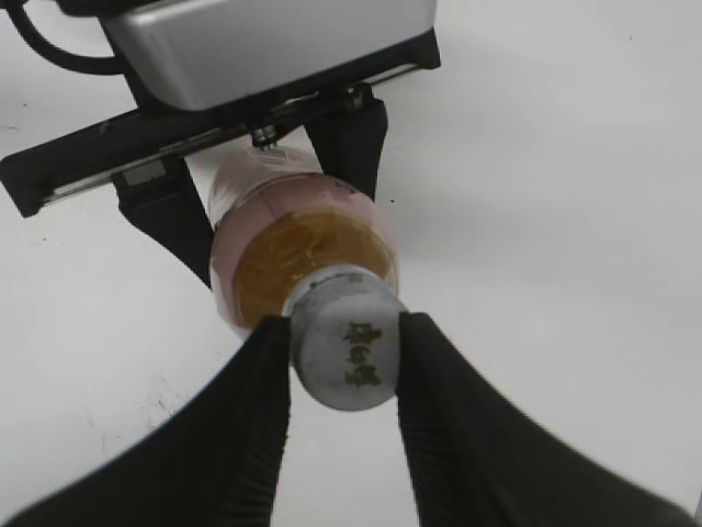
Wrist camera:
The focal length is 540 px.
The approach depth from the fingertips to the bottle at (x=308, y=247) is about 2.7 cm.
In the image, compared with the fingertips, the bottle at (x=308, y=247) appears higher.
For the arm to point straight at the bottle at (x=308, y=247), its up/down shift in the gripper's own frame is 1.4 cm up.
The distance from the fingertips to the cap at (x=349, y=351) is 1.2 cm.
